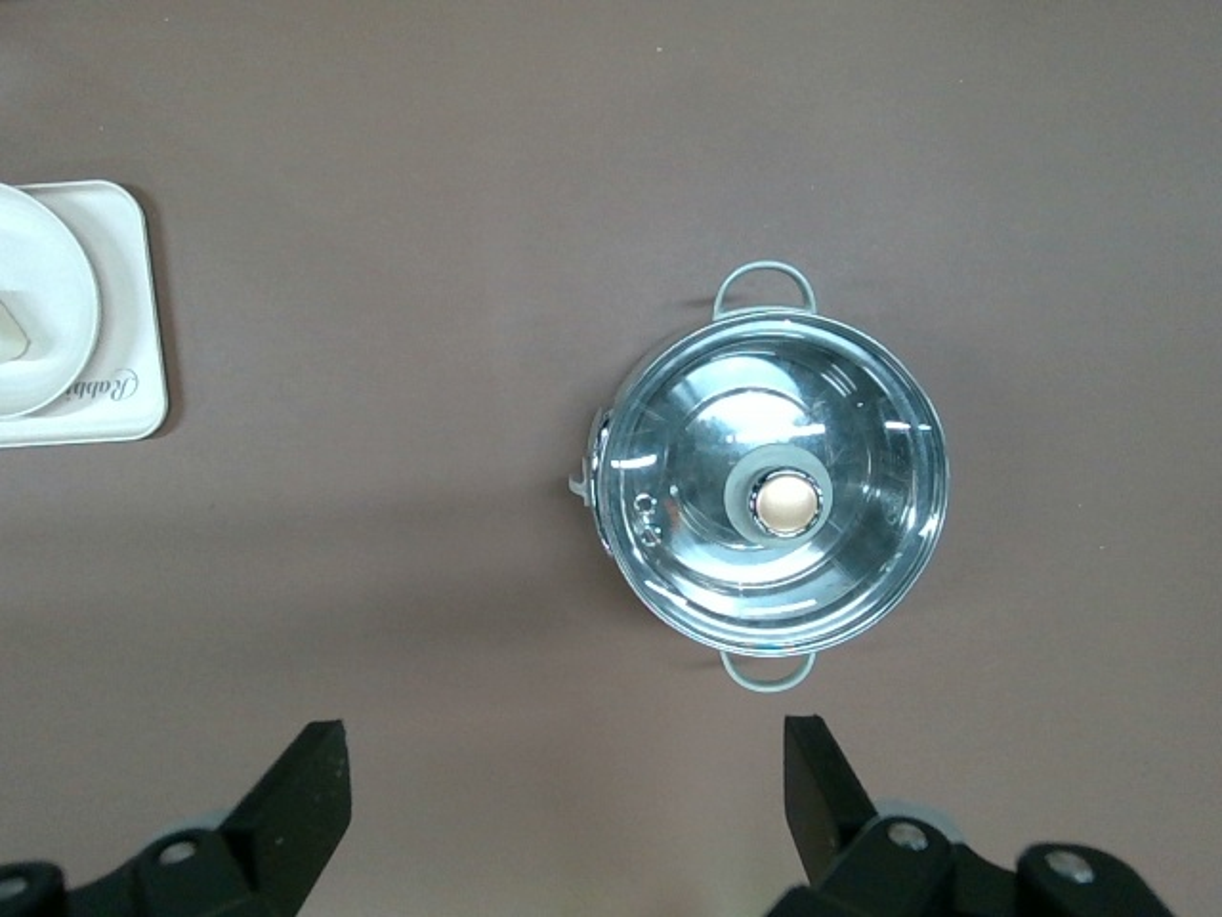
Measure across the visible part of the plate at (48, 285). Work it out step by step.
Actual size ≈ 16.2 cm
Edges: (50, 211), (50, 402)
Size in the image = 402 - 211 = 191 px
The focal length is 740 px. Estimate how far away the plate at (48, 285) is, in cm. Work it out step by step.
Distance from the camera = focal length · actual size / size in the image = 740 · 16.2 / 191 = 62.8 cm
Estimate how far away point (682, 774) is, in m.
0.673
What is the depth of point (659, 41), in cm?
59.9
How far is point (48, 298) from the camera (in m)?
0.632
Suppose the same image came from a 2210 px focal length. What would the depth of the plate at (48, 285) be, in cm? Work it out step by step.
Distance from the camera = focal length · actual size / size in the image = 2210 · 16.2 / 191 = 187.4 cm
